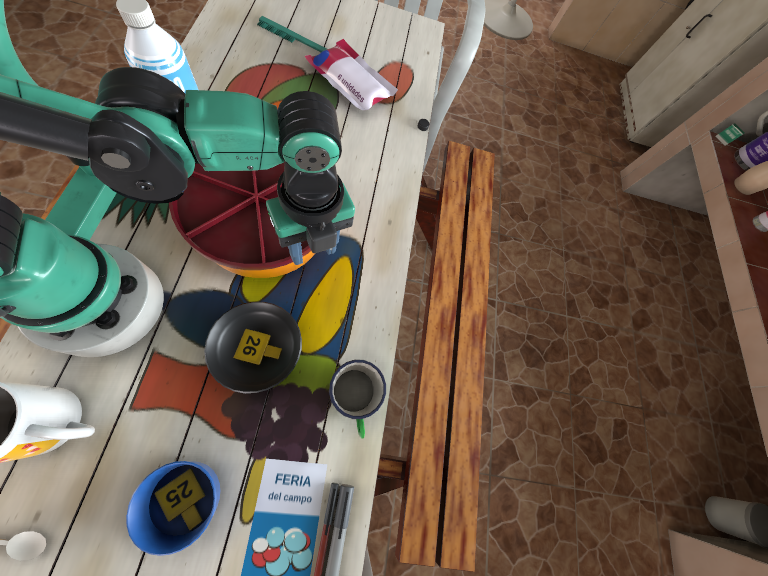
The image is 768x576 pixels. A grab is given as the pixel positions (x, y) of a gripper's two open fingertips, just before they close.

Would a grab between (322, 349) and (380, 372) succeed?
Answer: No

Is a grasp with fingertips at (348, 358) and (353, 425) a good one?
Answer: Yes

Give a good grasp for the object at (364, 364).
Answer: [[342, 361], [365, 421]]

